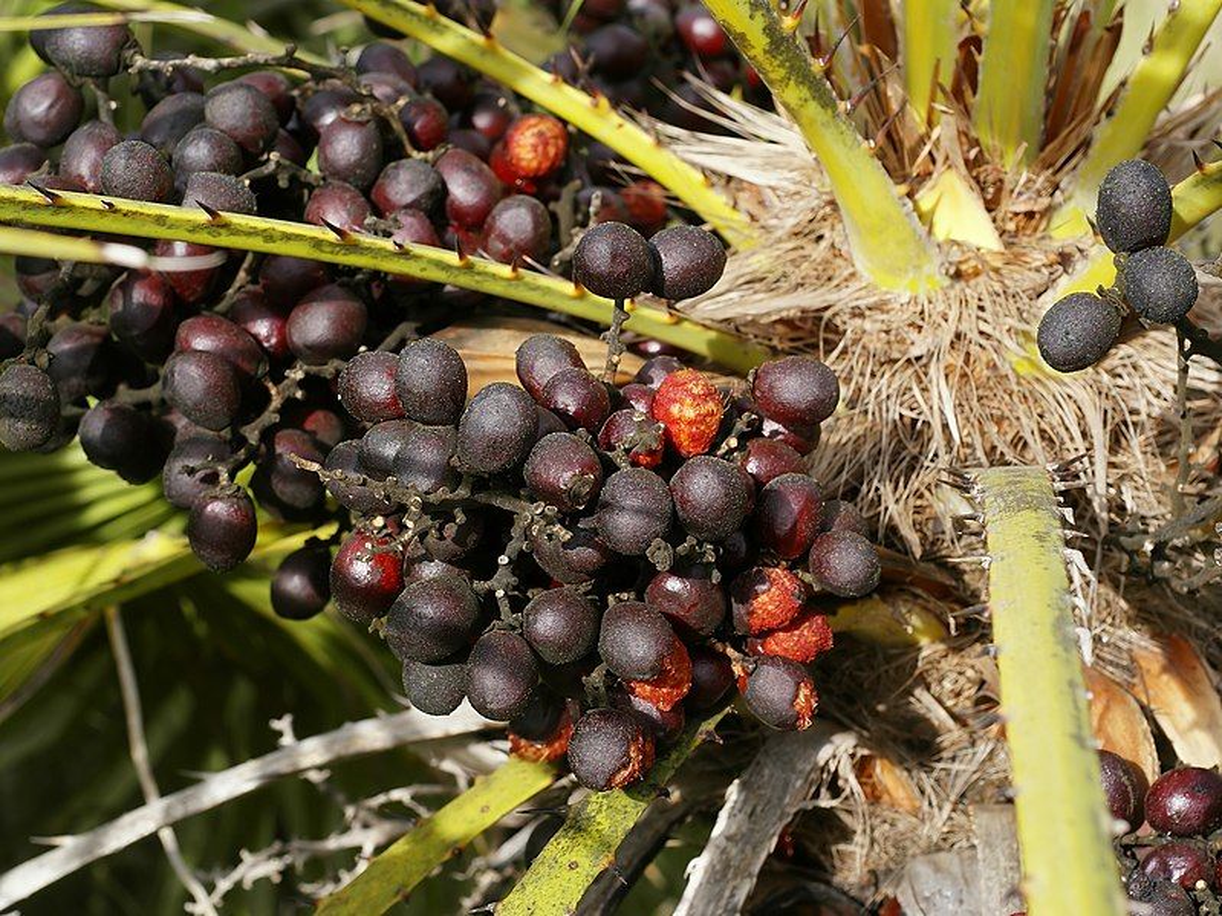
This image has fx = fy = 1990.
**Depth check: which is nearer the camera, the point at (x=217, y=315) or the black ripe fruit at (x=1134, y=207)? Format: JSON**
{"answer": "black ripe fruit at (x=1134, y=207)"}

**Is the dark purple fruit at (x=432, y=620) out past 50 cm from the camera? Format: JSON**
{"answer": false}

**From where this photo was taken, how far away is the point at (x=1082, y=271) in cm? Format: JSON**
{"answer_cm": 39.0}

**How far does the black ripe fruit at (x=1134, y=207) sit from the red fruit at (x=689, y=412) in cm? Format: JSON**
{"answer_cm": 8.4}

